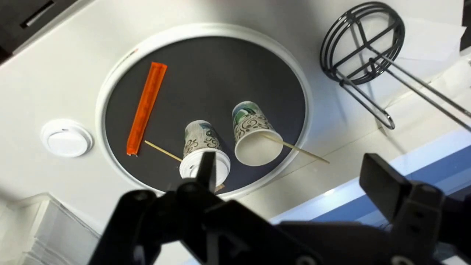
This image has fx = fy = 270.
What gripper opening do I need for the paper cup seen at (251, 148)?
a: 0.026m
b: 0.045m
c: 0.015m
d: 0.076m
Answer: d
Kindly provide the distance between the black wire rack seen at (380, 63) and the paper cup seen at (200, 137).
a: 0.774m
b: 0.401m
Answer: b
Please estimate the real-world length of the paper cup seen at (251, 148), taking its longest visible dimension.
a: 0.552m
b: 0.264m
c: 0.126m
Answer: c
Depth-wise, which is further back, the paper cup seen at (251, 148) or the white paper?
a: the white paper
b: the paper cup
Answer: a
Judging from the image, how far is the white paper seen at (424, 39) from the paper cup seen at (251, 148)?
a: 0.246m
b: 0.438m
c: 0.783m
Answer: b
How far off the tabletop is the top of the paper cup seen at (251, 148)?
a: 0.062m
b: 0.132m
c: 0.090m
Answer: b
